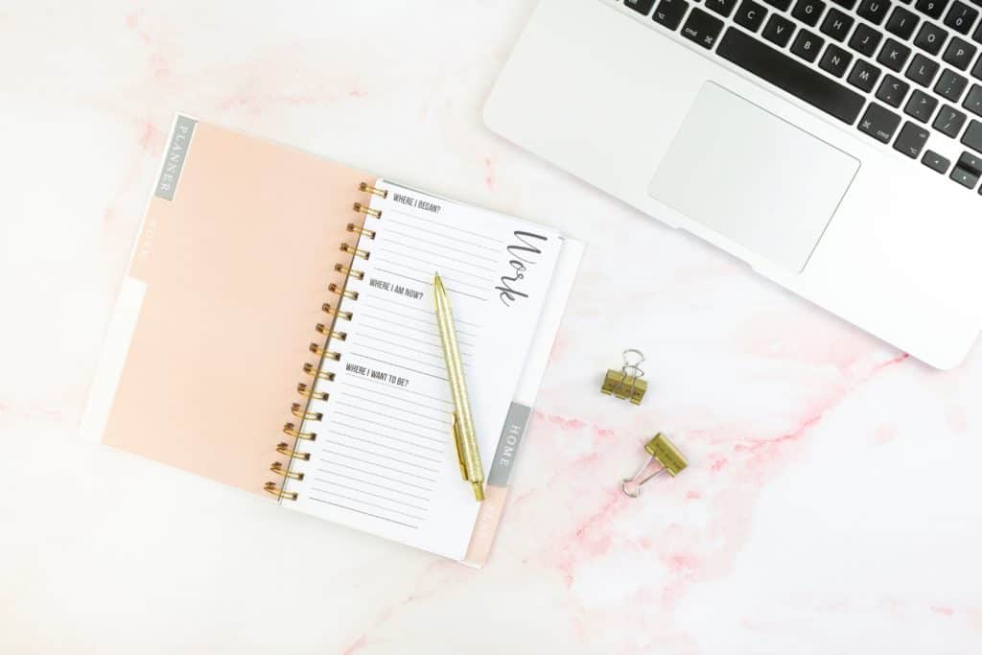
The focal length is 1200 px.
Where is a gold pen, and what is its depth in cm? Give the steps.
Position in the image: (458, 393)
Edges: (437, 273), (479, 501)
Size in the image = √((479 − 437)² + (501 − 273)²) = 232 px
Actual size ≈ 14.1 cm
Depth = focal length × actual size ÷ size in the image = 1200 × 14.1 ÷ 232 = 72.9 cm
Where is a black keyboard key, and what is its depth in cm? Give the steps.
Position in the image: (789, 75)
Edges: (723, 39), (858, 112)
Size in the image = √((858 − 723)² + (112 − 39)²) = 153 px
Actual size ≈ 9.0 cm
Depth = focal length × actual size ÷ size in the image = 1200 × 9.0 ÷ 153 = 70.6 cm
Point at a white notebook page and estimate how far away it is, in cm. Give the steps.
Position in the image: (407, 367)
Edges: (371, 532), (475, 208)
Size in the image = √((475 − 371)² + (532 − 208)²) = 340 px
Actual size ≈ 21.1 cm
Depth = focal length × actual size ÷ size in the image = 1200 × 21.1 ÷ 340 = 74.5 cm
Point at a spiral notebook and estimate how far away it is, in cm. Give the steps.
Position in the image: (326, 339)
Edges: (126, 276), (530, 406)
Size in the image = √((530 − 126)² + (406 − 276)²) = 424 px
Actual size ≈ 26.4 cm
Depth = focal length × actual size ÷ size in the image = 1200 × 26.4 ÷ 424 = 74.7 cm
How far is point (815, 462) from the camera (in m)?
0.742
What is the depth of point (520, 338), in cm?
74.0
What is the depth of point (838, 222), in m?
0.707
